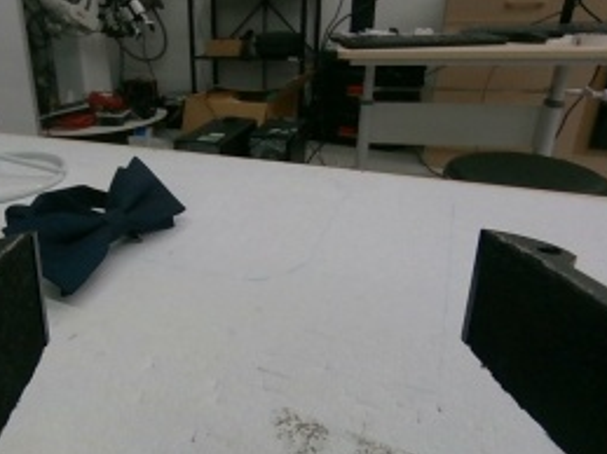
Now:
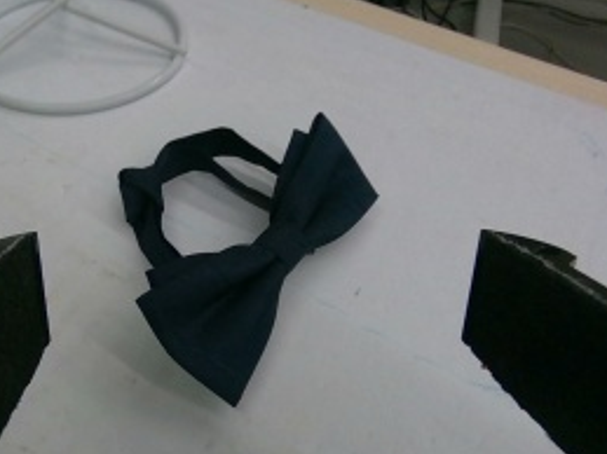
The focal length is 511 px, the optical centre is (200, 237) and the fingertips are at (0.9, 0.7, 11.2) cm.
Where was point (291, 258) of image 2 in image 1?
[115, 223]
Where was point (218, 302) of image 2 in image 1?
[62, 244]
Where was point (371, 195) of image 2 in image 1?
[179, 206]
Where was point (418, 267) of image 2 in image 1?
[214, 240]
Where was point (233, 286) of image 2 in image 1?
[70, 236]
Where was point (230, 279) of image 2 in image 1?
[69, 231]
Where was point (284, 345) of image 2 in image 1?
[115, 277]
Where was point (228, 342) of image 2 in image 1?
[67, 261]
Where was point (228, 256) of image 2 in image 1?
[71, 218]
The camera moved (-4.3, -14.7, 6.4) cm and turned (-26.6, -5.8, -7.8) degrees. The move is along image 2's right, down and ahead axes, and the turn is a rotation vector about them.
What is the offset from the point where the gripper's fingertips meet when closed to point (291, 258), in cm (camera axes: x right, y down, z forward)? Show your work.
Same point in image 1: (115, 223)
Lens distortion: small
With the camera's turn undone = (115, 223) rotated by (26.6, 5.8, 7.8) degrees = (181, -44)
Parallax in y = -44 - 258 = -302 px
Pixels from centre = -44 - 237 = -281 px
Depth = (focal length * move down - pixels from centre * move ahead) / parallax = (511 * (-14.7) - (-281) * 6.4) / (-302) = (-7511.7 - (-1798.4)) / (-302) = -5713.3 / (-302) = 18.9 cm
Right of the camera = (x - centre x) * depth / focal length = (291 - 200) * 18.9 / 511 = 3.4 cm
Down from the camera = (y - centre y) * depth / focal length = (258 - 237) * 18.9 / 511 = 0.8 cm
From the fingertips = (right, down, depth) - fingertips = (3.4, 0.8, 18.9) - (0.9, 0.7, 11.2) = (2.5, 0.1, 7.7) cm
Would closing now pinch that exact spot? no
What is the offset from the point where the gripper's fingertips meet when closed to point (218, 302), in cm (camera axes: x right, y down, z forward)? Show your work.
Same point in image 1: (62, 244)
Lens distortion: small
With the camera's turn undone = (62, 244) rotated by (26.6, 5.8, 7.8) degrees = (122, -25)
Parallax in y = -25 - 302 = -327 px
Pixels from centre = -25 - 237 = -262 px
Depth = (focal length * move down - pixels from centre * move ahead) / parallax = (511 * (-14.7) - (-262) * 6.4) / (-327) = (-7511.7 - (-1676.8)) / (-327) = -5834.9 / (-327) = 17.8 cm
Right of the camera = (x - centre x) * depth / focal length = (218 - 200) * 17.8 / 511 = 0.6 cm
Down from the camera = (y - centre y) * depth / focal length = (302 - 237) * 17.8 / 511 = 2.3 cm
From the fingertips = (right, down, depth) - fingertips = (0.6, 2.3, 17.8) - (0.9, 0.7, 11.2) = (-0.3, 1.6, 6.6) cm
Would closing now pinch that exact spot? no
